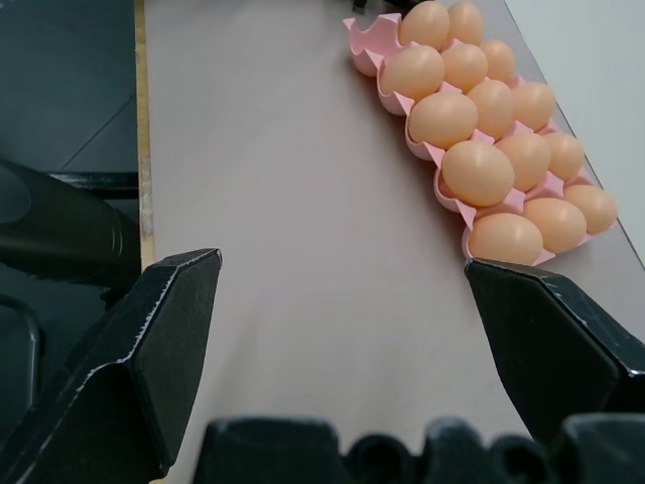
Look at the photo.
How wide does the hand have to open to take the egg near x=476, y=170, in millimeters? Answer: Around 47 mm.
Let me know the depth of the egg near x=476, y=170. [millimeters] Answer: Around 249 mm.
